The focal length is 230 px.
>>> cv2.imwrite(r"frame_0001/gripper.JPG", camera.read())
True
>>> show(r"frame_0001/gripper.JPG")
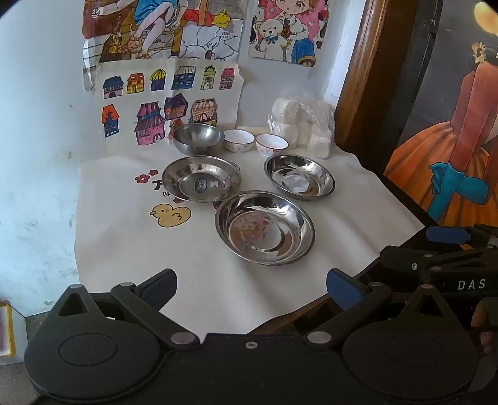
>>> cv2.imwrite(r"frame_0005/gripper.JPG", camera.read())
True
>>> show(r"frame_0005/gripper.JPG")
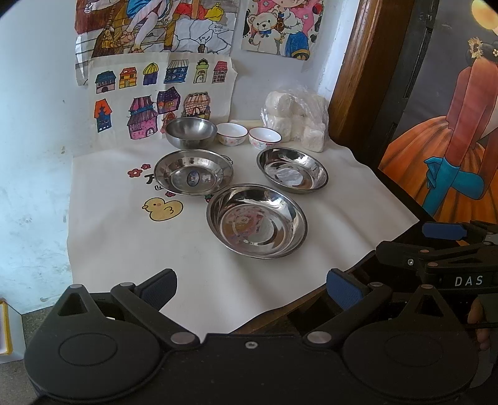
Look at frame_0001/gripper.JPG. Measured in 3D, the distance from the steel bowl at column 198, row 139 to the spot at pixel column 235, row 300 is 15.9 in.
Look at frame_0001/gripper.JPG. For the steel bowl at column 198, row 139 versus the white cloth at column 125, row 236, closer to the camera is the white cloth.
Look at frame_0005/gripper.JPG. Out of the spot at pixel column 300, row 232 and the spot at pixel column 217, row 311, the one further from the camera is the spot at pixel column 300, row 232.
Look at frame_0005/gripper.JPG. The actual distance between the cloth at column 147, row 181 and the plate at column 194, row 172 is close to 3.9 in.
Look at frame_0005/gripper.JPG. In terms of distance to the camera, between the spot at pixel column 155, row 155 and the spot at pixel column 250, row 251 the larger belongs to the spot at pixel column 155, row 155.
